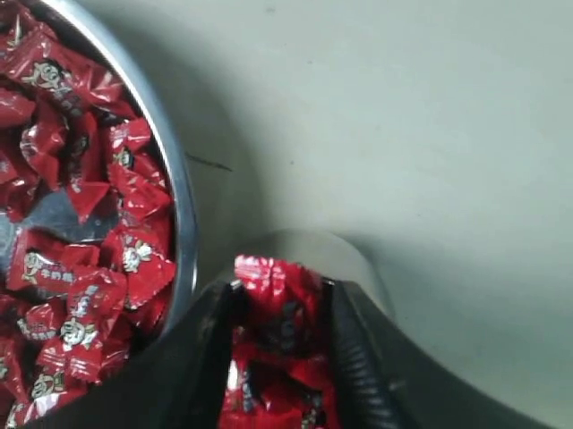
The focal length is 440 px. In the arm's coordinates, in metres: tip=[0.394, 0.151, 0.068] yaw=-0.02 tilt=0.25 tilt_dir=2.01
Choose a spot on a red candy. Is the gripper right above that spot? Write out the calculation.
Red candy: at (273, 278)
Spot straight below the gripper: (283, 312)
Error right in the picture ≈ -0.002 m
Error up in the picture ≈ 0.011 m
Picture right, in the arm's axes = (cos(yaw), sin(yaw)) = (cos(-0.02), sin(-0.02)) = (1.000, -0.020)
Picture up, in the arm's axes = (-sin(yaw), cos(yaw)) = (0.020, 1.000)
Move = error right · picture right + error up · picture up = -0.002 · (1.000, -0.020) + 0.011 · (0.020, 1.000) = (-0.002, 0.011) m
New position = tip + move = (0.394, 0.151) + (-0.002, 0.011) = (0.392, 0.162) m
Length of the move = √((-0.002)² + 0.011²) = 0.011 m
Lined up (within 0.02 m)? 0.011 < 0.02, so yes
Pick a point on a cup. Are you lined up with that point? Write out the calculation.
Cup: at (363, 259)
Spot straight below the gripper: (283, 312)
Error right in the picture ≈ 0.028 m
Error up in the picture ≈ -0.007 m (measured in the arm's xy plane; from this camera angle, the point appears above the landing spot)
Picture right, in the arm's axes = (cos(yaw), sin(yaw)) = (cos(-0.02), sin(-0.02)) = (1.000, -0.020)
Picture up, in the arm's axes = (-sin(yaw), cos(yaw)) = (0.020, 1.000)
Move = error right · picture right + error up · picture up = 0.028 · (1.000, -0.020) + (-0.007) · (0.020, 1.000) = (0.028, -0.008) m
New position = tip + move = (0.394, 0.151) + (0.028, -0.008) = (0.422, 0.143) m
Length of the move = √(0.028² + (-0.008)²) = 0.029 m
Lined up (within 0.02 m)? 0.029 ≥ 0.02, so no
